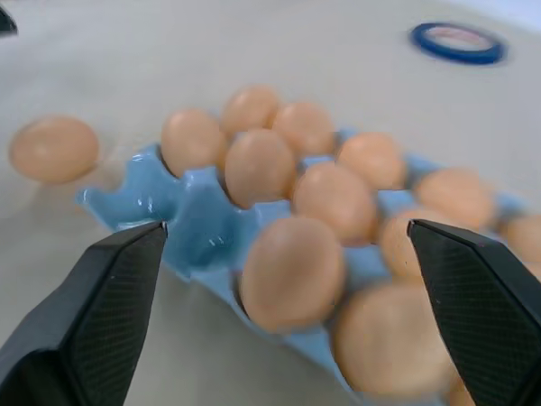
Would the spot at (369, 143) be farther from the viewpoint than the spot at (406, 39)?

No.

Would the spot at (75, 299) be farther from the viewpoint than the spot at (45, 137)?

No.

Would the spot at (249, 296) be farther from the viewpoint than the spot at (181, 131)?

No.

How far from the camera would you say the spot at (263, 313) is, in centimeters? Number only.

12.9

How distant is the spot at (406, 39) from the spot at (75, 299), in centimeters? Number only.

47.8

